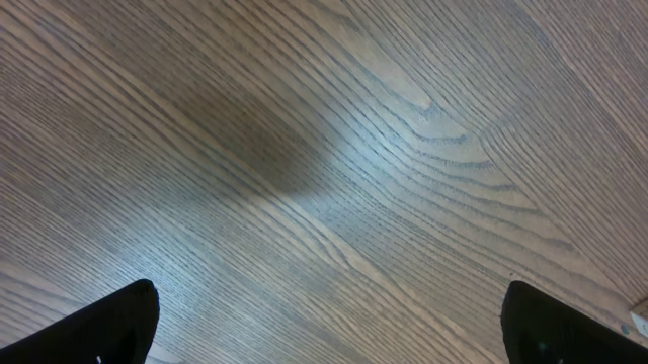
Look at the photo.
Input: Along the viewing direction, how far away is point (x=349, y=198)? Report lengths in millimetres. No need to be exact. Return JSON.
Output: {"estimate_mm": 247}
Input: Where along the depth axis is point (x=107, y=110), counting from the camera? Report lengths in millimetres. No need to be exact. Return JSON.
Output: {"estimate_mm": 213}
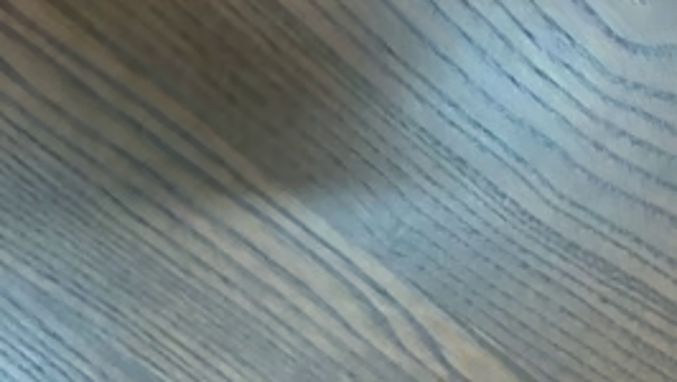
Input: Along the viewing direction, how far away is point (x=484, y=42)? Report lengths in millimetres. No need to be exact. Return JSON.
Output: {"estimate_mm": 233}
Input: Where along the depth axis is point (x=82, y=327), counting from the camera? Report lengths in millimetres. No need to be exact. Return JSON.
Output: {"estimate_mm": 250}
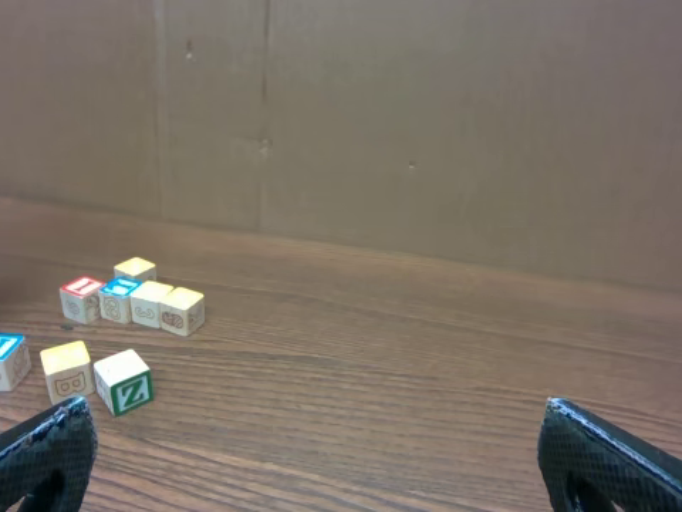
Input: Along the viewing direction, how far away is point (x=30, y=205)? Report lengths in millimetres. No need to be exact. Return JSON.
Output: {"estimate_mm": 647}
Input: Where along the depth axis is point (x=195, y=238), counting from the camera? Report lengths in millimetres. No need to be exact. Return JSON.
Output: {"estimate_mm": 607}
